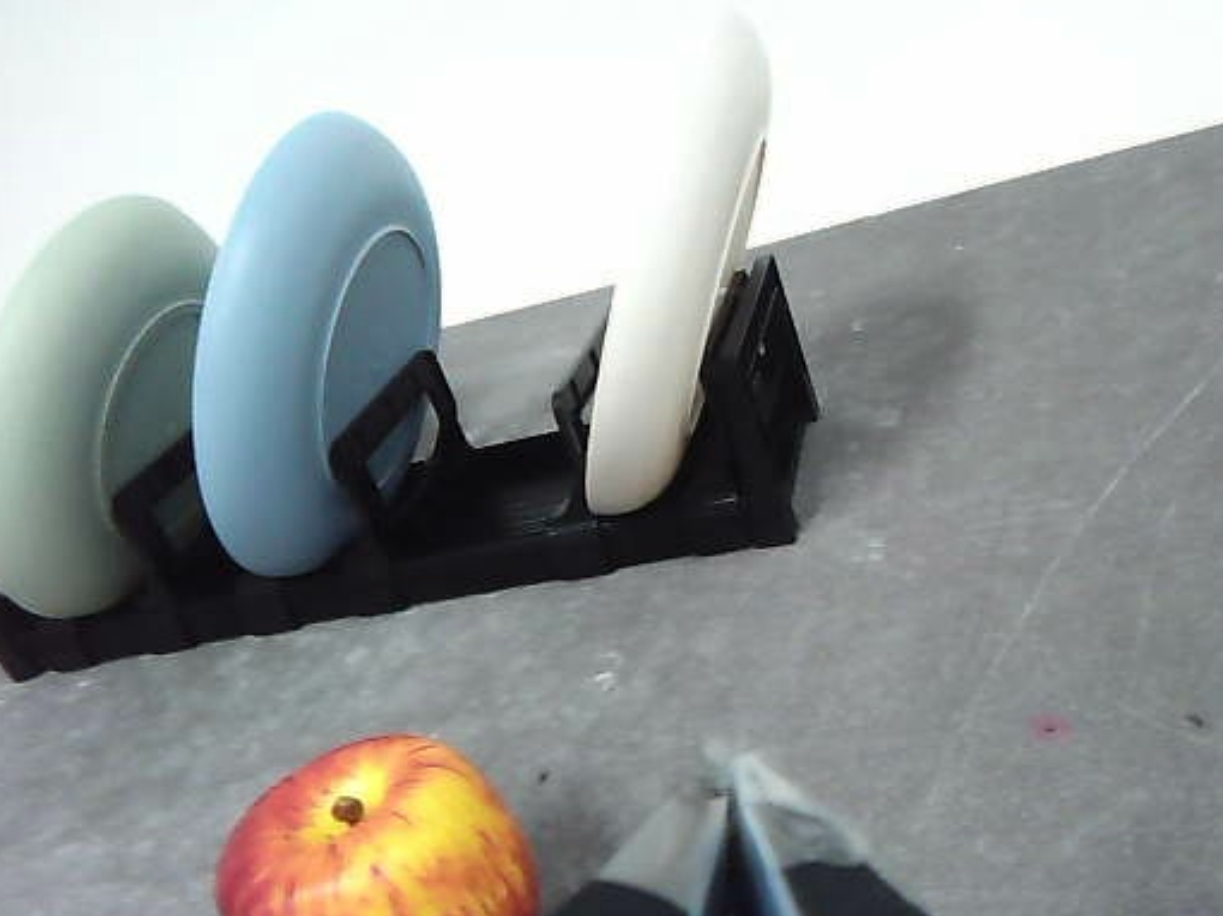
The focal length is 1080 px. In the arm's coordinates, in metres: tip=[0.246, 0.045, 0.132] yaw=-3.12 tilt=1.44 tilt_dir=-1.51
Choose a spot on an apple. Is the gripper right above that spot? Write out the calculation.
Apple: at (375, 864)
Where the gripper would land: below the picture
Gap right in the picture ≈ -0.098 m
Gap up in the picture ≈ 0.074 m
Picture right, in the arm's axes = (cos(yaw), sin(yaw)) = (cos(-3.12), sin(-3.12)) = (-1.000, -0.022)
Picture up, in the arm's axes = (-sin(yaw), cos(yaw)) = (0.022, -1.000)
Move = gap right · picture right + gap up · picture up = -0.098 · (-1.000, -0.022) + 0.074 · (0.022, -1.000) = (0.100, -0.072) m
New position = tip + move = (0.246, 0.045) + (0.100, -0.072) = (0.346, -0.027) m
Length of the move = √(0.100² + (-0.072)²) = 0.123 m
Lined up (within 0.02 m)? 0.123 ≥ 0.02, so no
